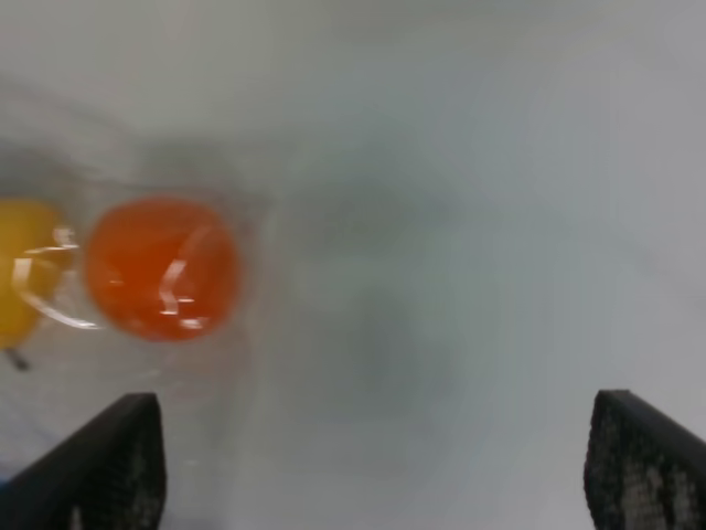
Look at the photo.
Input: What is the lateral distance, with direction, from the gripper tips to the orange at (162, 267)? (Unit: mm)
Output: Left by 97 mm
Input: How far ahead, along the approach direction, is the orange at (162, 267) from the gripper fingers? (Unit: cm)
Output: 20.6 cm
